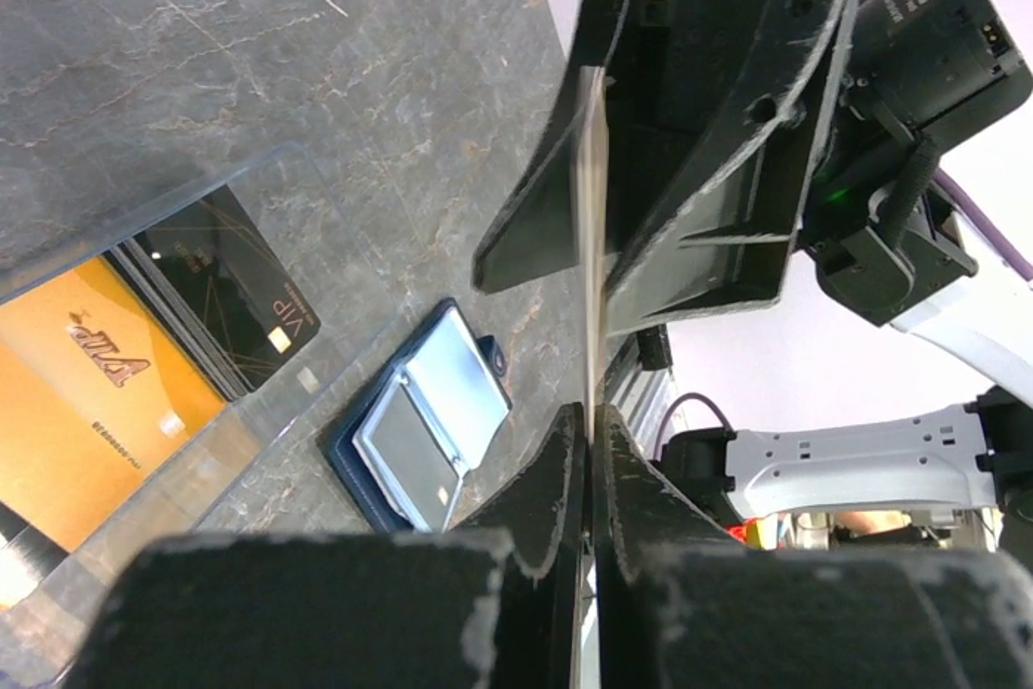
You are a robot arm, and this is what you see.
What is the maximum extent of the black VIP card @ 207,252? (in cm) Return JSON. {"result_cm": 8.1}
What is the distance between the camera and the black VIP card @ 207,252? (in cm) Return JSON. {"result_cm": 28.2}
